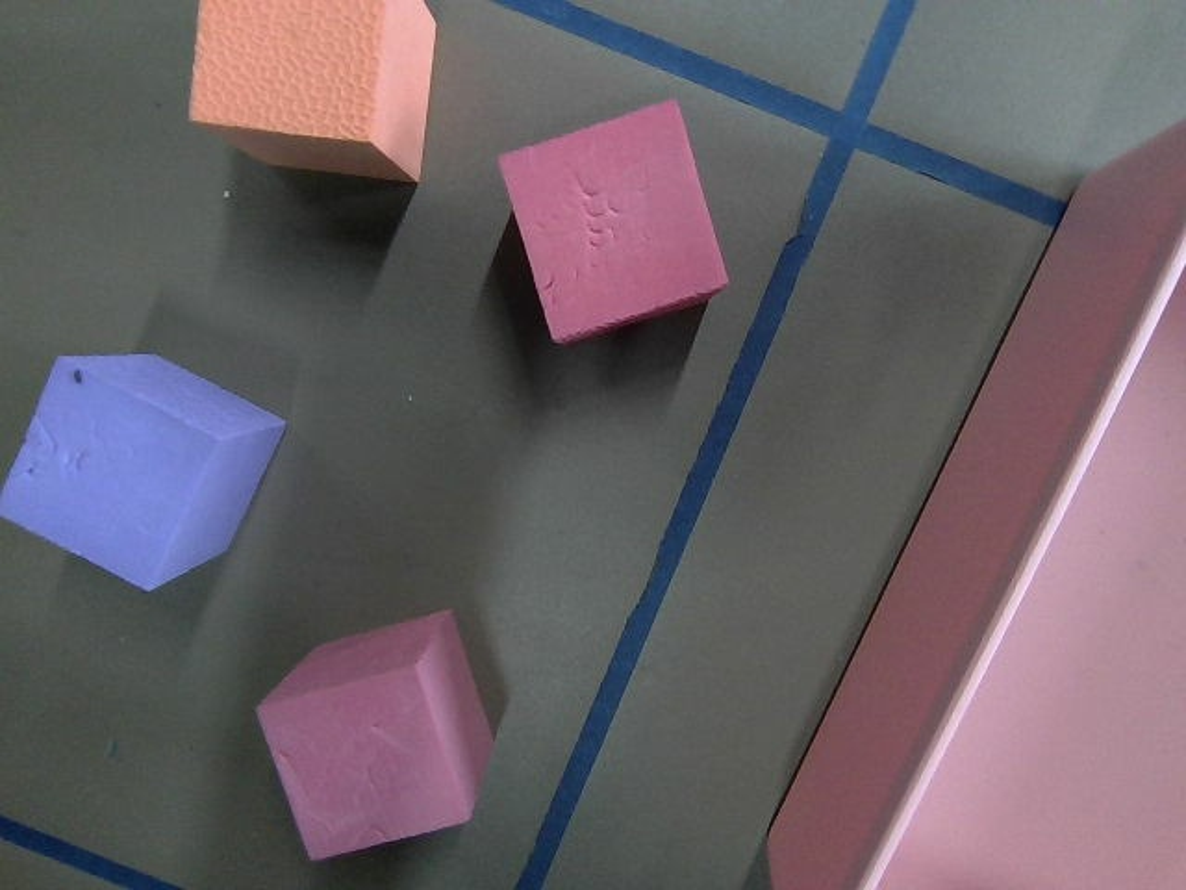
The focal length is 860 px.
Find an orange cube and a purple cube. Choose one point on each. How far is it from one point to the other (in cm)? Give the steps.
Orange cube: pixel (310, 84), depth: about 26.9 cm
Purple cube: pixel (141, 462), depth: about 28.5 cm
Difference across the image: about 13.4 cm
Depth difference = 28.5 - 26.9 = 1.6 cm
Straight-line distance = sqrt(difference across the image^2 + depth difference^2) = sqrt(13.4^2 + 1.6^2) = 13.5 cm
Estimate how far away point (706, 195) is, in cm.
32.7
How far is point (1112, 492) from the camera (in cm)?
33.2
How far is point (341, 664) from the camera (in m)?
0.31
